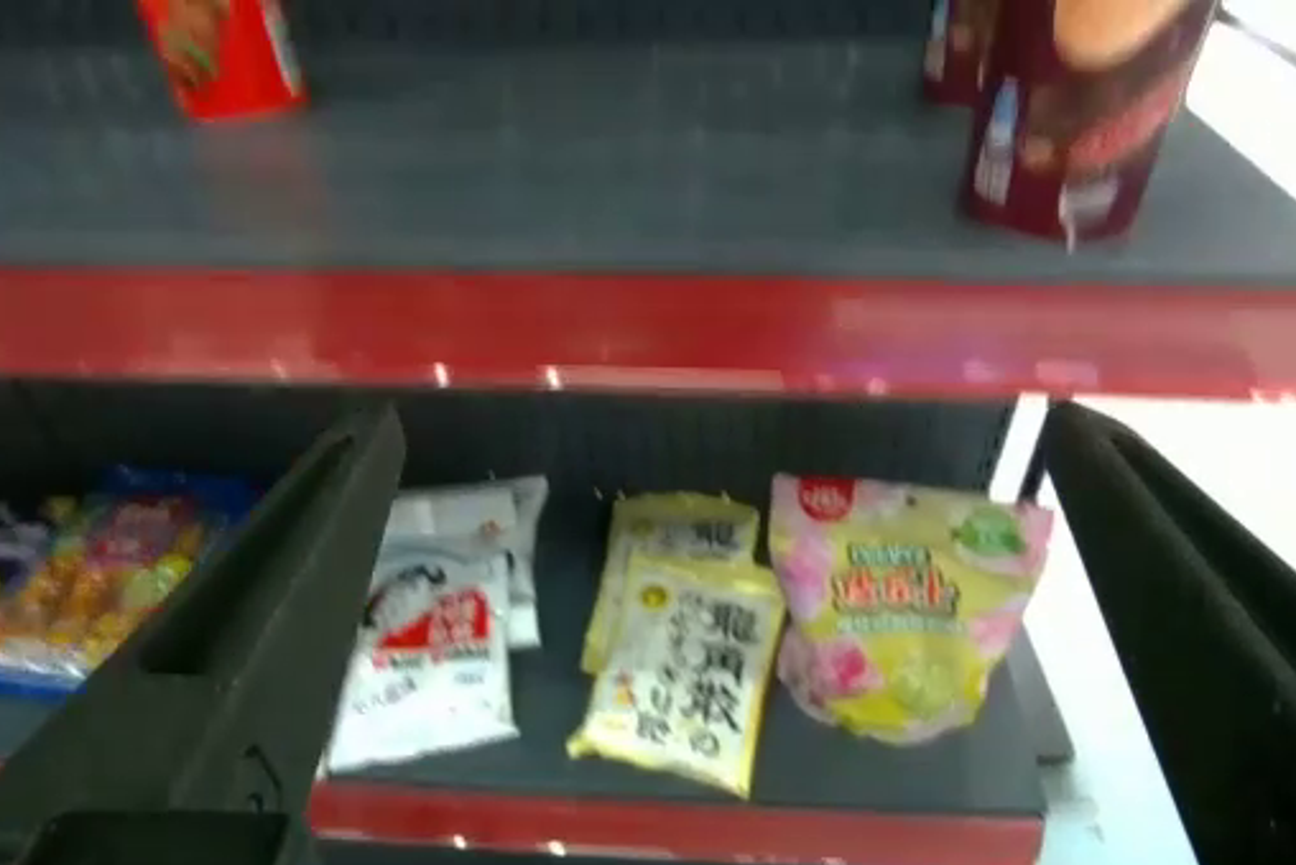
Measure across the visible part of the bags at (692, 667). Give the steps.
Actual size: about 12.2 cm
Edges: (611, 648), (764, 685)
Size in the image = sqrt((764 - 611)^2 + (685 - 648)^2) = 157 px
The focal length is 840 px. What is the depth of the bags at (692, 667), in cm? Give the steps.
Distance = focal length * actual size / size in the image = 840 * 12.2 / 157 = 65.3 cm
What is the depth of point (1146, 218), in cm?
32.2
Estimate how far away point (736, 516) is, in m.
0.78
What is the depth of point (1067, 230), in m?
0.31
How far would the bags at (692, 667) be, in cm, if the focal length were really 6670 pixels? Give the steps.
Distance = focal length * actual size / size in the image = 6670 * 12.2 / 157 = 518.3 cm
